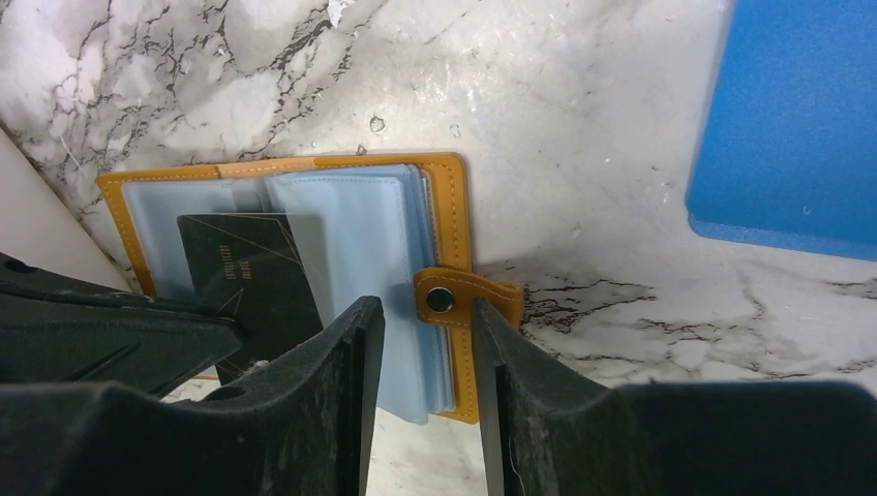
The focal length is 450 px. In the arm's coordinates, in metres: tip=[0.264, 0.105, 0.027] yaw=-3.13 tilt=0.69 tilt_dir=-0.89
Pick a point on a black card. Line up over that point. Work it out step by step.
Black card: at (242, 253)
Spot straight below the gripper: (429, 303)
Offset right in the image ~ -0.077 m
Offset up in the image ~ 0.009 m
Image right, in the arm's axes = (cos(yaw), sin(yaw)) = (cos(-3.13), sin(-3.13)) = (-1.000, -0.012)
Image up, in the arm's axes = (-sin(yaw), cos(yaw)) = (0.012, -1.000)
Move = offset right * image right + offset up * image up = -0.077 * (-1.000, -0.012) + 0.009 * (0.012, -1.000) = (0.077, -0.008) m
New position = tip + move = (0.264, 0.105) + (0.077, -0.008) = (0.341, 0.097) m
Distance to move = sqrt(0.077**2 + (-0.008)**2) = 0.077 m
Already lined up (within 0.02 m)? 0.077 >= 0.02, so no
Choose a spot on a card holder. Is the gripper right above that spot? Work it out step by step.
Card holder: at (440, 165)
Spot straight below the gripper: (429, 303)
Offset right in the image ~ 0.002 m
Offset up in the image ~ 0.045 m
Image right, in the arm's axes = (cos(yaw), sin(yaw)) = (cos(-3.13), sin(-3.13)) = (-1.000, -0.012)
Image up, in the arm's axes = (-sin(yaw), cos(yaw)) = (0.012, -1.000)
Move = offset right * image right + offset up * image up = 0.002 * (-1.000, -0.012) + 0.045 * (0.012, -1.000) = (-0.001, -0.045) m
New position = tip + move = (0.264, 0.105) + (-0.001, -0.045) = (0.263, 0.060) m
Distance to move = sqrt((-0.001)**2 + (-0.045)**2) = 0.045 m
Lined up (within 0.02 m)? 0.045 >= 0.02, so no
